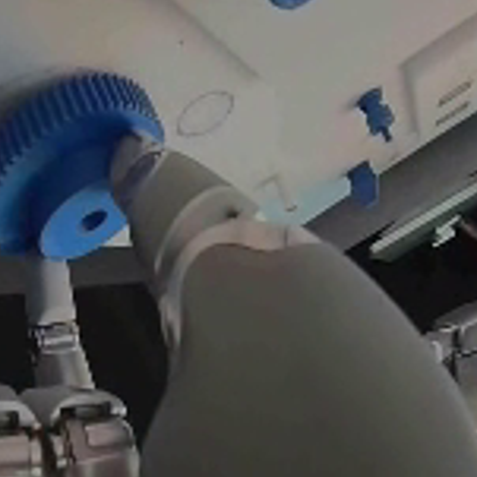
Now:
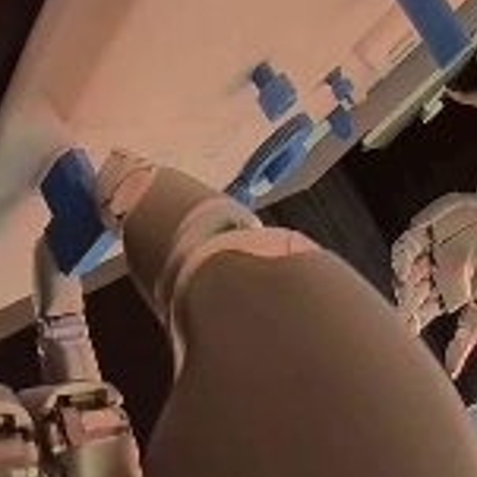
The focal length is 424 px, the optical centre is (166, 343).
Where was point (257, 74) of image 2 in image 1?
out of view
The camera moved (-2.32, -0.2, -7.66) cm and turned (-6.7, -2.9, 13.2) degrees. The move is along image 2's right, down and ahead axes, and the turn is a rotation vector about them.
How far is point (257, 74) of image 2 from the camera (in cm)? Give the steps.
In image 1: out of view, so can't triangulate
Depth by eye ≈ 13.2 cm
